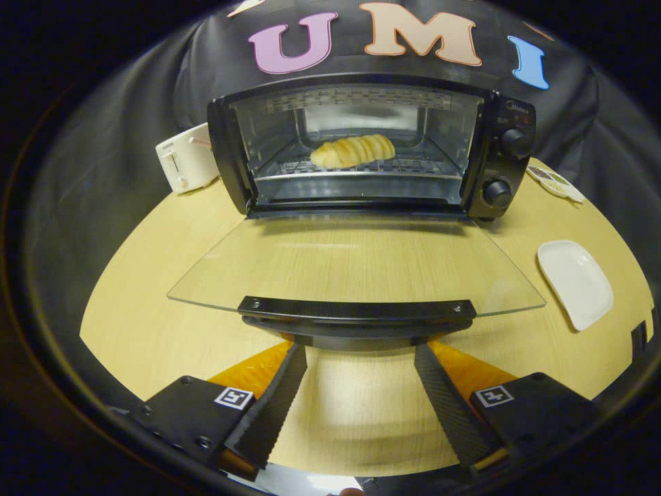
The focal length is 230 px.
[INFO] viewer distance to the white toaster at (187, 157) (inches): 14.1
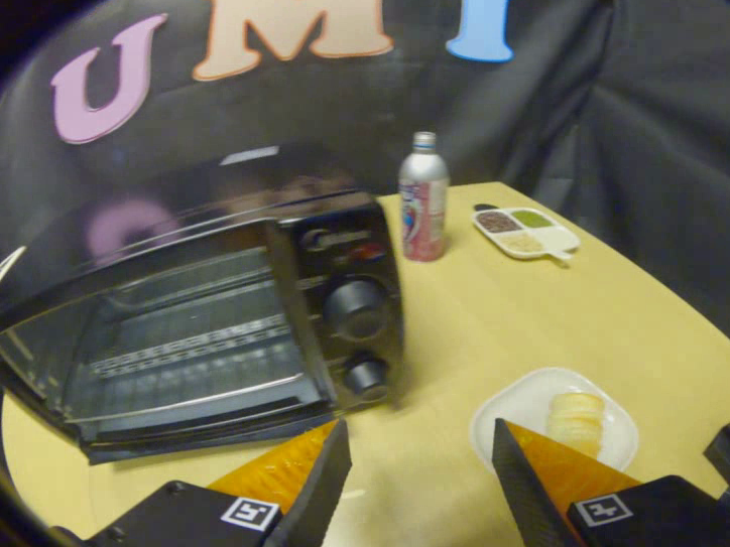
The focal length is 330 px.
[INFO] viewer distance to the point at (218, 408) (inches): 8.9
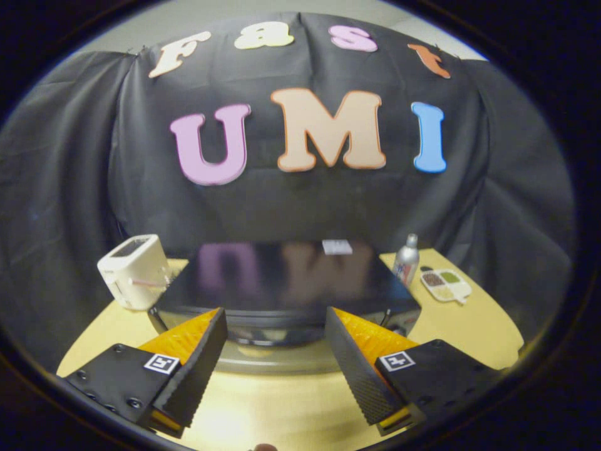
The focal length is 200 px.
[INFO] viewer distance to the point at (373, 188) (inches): 25.3
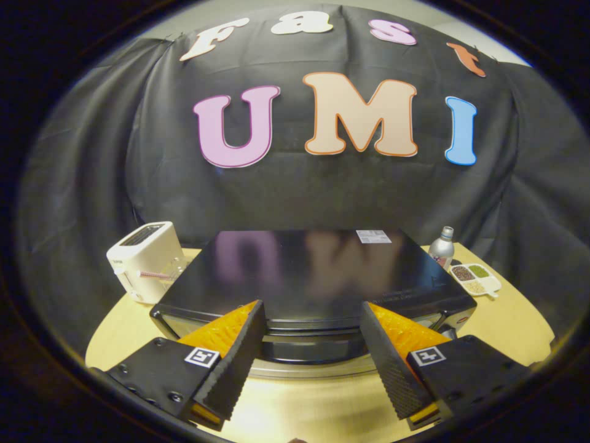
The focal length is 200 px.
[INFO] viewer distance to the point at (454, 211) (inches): 22.5
